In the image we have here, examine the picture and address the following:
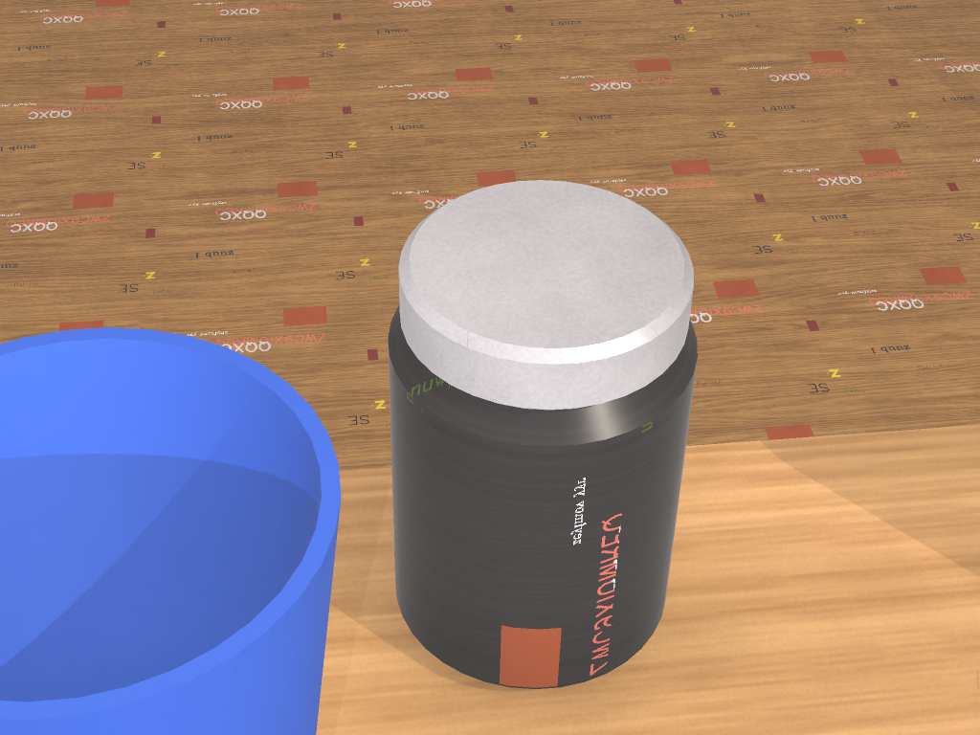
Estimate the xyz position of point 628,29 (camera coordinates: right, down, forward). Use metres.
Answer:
(0.175, -0.428, 2.110)

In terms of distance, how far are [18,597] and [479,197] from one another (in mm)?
117

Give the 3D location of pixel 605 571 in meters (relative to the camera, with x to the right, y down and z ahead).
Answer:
(0.023, 0.041, 0.336)

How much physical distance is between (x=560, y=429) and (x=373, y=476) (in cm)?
11.2

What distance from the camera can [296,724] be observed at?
0.27 meters

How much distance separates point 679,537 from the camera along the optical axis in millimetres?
398

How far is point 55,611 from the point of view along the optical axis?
31.3 centimetres

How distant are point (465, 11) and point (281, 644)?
1956 mm

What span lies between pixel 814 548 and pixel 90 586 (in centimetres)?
17.3

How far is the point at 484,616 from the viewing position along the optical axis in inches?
13.52

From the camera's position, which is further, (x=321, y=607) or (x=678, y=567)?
(x=678, y=567)

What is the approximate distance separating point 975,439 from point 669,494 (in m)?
0.12

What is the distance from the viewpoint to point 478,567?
1.097 ft

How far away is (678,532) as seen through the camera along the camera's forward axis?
399mm

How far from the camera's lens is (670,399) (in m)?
0.32

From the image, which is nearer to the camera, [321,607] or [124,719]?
[124,719]

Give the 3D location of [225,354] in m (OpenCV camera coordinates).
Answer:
(-0.045, -0.002, 0.282)

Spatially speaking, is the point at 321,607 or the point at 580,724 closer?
the point at 321,607

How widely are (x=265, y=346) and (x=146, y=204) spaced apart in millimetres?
280

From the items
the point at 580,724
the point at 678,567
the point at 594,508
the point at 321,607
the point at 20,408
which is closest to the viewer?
the point at 321,607

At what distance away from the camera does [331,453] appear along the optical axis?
26.4cm

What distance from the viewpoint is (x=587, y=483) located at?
1.039ft

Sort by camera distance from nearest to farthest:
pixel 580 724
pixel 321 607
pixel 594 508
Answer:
pixel 321 607
pixel 594 508
pixel 580 724
